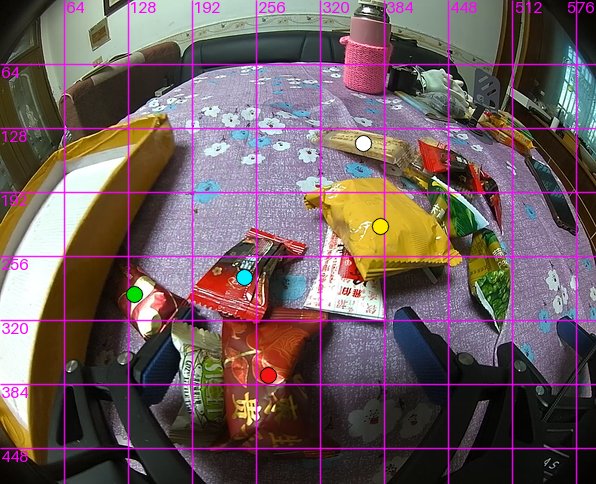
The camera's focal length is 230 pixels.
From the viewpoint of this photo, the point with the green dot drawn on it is 104 millimeters away.
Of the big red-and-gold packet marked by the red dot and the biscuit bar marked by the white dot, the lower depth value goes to the big red-and-gold packet.
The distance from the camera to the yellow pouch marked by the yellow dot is 99 millimeters.
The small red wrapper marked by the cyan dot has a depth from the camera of 104 millimeters.
